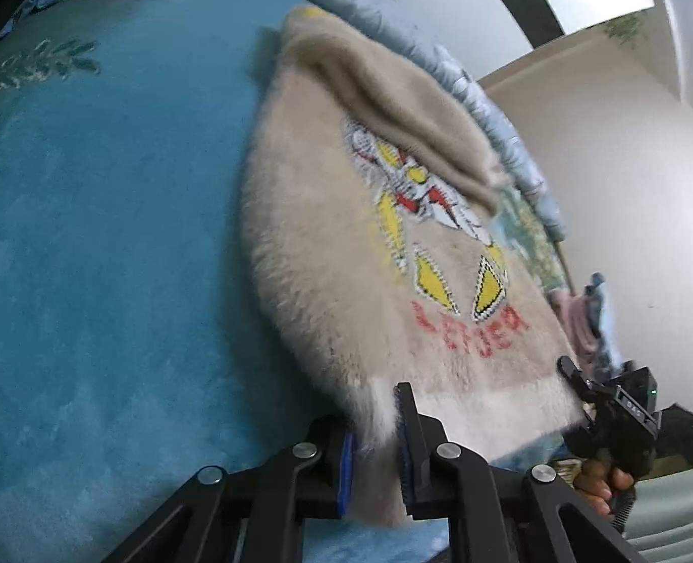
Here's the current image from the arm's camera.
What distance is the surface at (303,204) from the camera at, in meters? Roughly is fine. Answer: 0.14
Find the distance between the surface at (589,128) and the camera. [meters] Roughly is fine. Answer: 1.86
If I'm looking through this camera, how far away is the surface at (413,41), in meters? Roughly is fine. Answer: 0.49
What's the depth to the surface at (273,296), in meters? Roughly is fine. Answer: 0.12
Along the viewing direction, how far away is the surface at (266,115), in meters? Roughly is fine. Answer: 0.18
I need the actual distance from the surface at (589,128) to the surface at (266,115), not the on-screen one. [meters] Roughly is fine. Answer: 2.99
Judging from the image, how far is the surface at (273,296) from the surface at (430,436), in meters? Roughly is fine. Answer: 0.07
